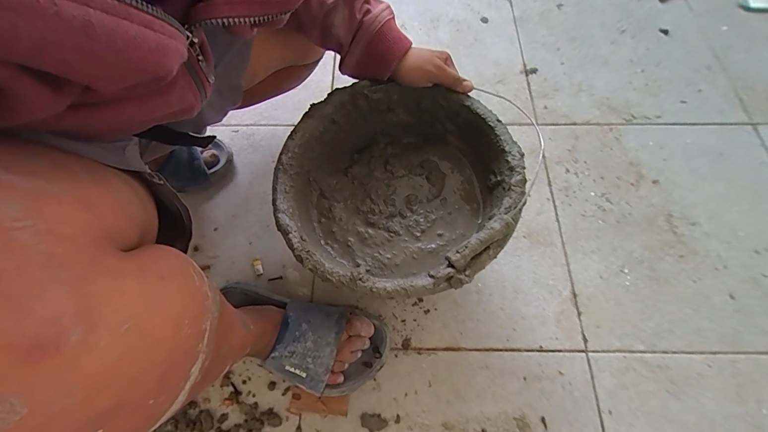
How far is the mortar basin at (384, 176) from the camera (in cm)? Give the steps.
Edge pixels: (271, 192), (527, 192)
Real size ~ 31.5 cm
Apparent size = 527 - 271 = 256 px
Focal length ~ 330 px
Depth = focal length * real size / apparent size = 330 * 31.5 / 256 = 40.6 cm
